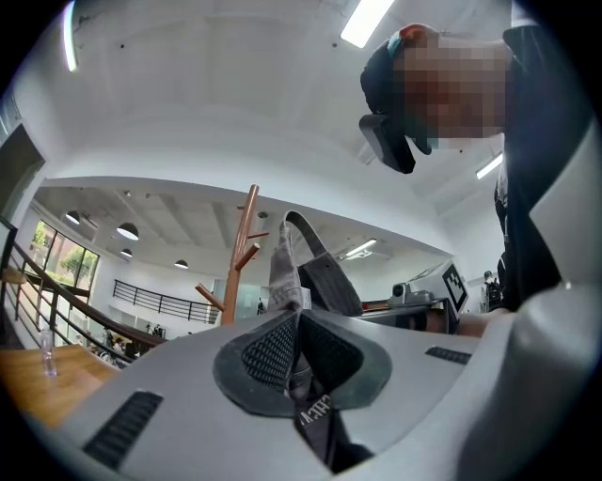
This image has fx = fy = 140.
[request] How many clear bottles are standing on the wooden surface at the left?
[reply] There is one clear bottle on it.
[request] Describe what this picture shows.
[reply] A wide-angle view from a grey device shows a bright indoor space with a high white ceiling, a wooden stand with pegs, a grey strap or bag, and a person in dark clothes leaning in on the right.
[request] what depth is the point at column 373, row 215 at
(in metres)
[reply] ~1.61 m
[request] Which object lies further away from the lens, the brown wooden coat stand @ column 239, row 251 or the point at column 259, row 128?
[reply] the point at column 259, row 128
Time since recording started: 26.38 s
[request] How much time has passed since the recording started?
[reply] 26.38 seconds
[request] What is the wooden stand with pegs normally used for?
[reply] It is normally used for hanging up things such as coats, hats and bags.
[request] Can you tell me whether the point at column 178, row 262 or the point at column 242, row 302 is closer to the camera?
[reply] the point at column 178, row 262
